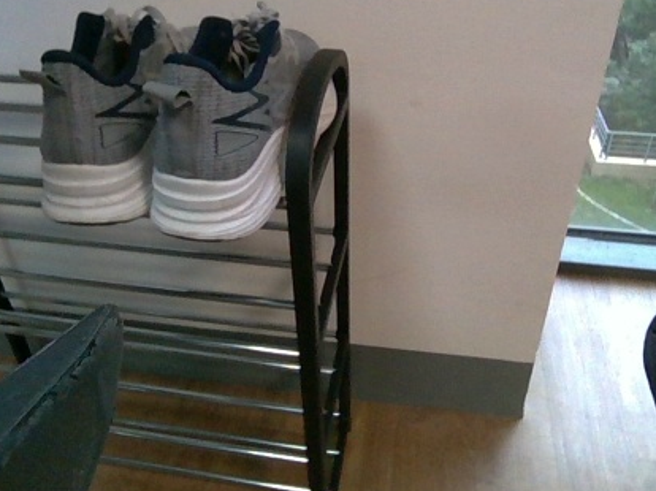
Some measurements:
How far from the tips of my gripper is the grey shoe at x=99, y=111 in mm? -> 357
